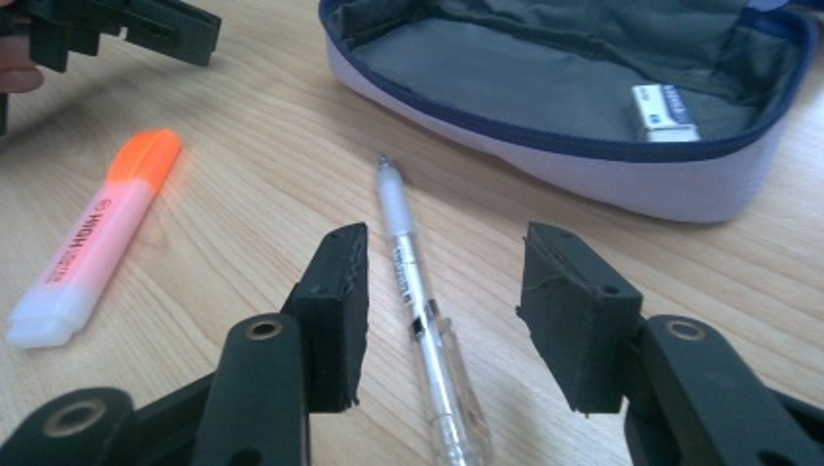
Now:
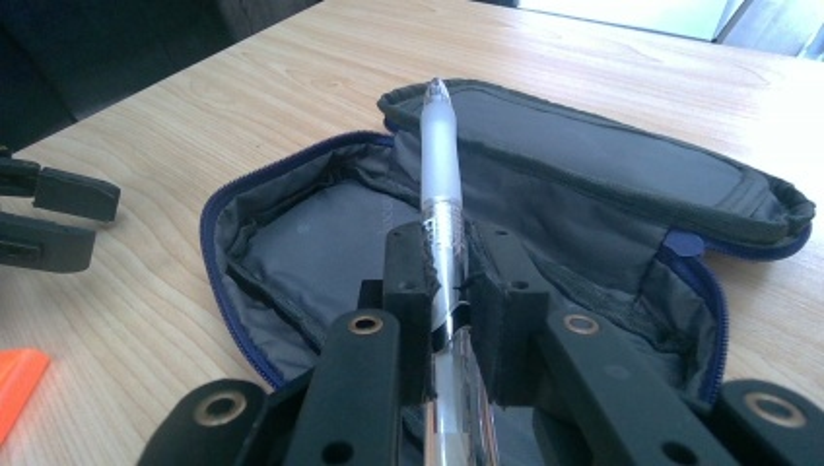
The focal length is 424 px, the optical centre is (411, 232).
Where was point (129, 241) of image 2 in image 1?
[230, 74]
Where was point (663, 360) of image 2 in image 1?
[741, 109]
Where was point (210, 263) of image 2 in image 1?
[333, 37]
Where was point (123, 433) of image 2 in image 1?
[257, 185]
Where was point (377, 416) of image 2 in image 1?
on the gripper
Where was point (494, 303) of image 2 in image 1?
on the gripper
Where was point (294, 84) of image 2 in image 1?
out of view
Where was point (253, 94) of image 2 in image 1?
out of view
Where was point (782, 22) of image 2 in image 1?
out of view
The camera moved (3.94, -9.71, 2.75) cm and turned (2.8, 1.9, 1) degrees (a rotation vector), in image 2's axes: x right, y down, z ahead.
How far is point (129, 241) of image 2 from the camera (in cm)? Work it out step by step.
Match in image 1: (230, 74)
Lens distortion: small
With the camera's turn undone = (230, 74) rotated by (-2.8, -1.9, -1) degrees = (214, 98)
Disparity in y = 98 - 241 = -143 px
Pixels from centre = 98 - 232 = -134 px
Depth = (focal length * move down - pixels from centre * move ahead) / disparity = (424 * (-9.71) - (-134) * 2.75) / (-143) = (-4117.04 - (-368.5)) / (-143) = -3748.54 / (-143) = 26.2 cm
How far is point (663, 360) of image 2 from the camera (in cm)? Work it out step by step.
Match in image 1: (741, 109)
Lens distortion: small
With the camera's turn undone = (741, 109) rotated by (-2.8, -1.9, -1) degrees = (713, 128)
Disparity in y = 128 - 360 = -232 px
Pixels from centre = 128 - 232 = -104 px
Depth = (focal length * move down - pixels from centre * move ahead) / disparity = (424 * (-9.71) - (-104) * 2.75) / (-232) = (-4117.04 - (-286)) / (-232) = -3831.04 / (-232) = 16.5 cm
